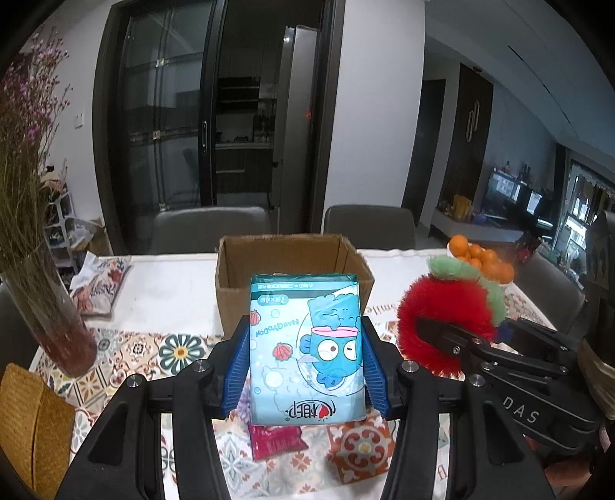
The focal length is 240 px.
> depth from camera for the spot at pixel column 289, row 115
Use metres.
1.4
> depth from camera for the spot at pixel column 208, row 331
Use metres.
0.4
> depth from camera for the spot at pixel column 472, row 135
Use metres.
2.0
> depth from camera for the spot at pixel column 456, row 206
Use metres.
2.3
